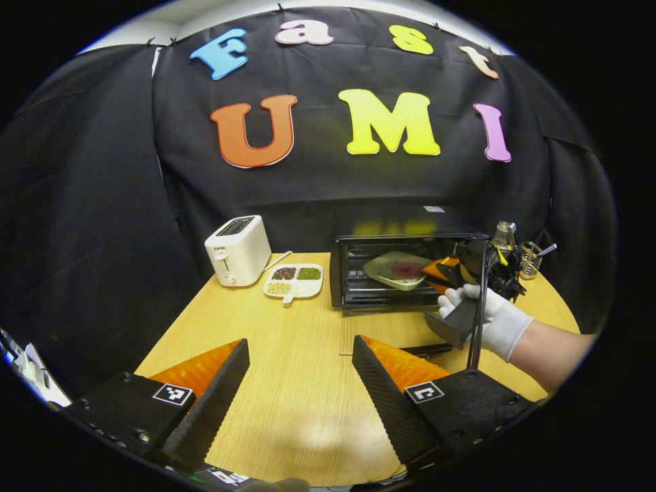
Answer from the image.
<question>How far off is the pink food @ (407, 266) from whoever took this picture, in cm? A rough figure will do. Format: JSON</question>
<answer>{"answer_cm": 49}</answer>
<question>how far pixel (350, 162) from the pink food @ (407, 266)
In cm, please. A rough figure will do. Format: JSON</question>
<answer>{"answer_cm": 41}</answer>
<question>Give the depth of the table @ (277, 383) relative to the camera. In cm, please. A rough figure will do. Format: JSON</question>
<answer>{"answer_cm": 29}</answer>
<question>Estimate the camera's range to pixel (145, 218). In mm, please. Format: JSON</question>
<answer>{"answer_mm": 517}</answer>
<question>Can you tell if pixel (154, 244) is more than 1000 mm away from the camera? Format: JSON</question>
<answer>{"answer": false}</answer>
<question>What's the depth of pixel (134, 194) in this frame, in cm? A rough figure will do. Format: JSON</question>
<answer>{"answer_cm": 47}</answer>
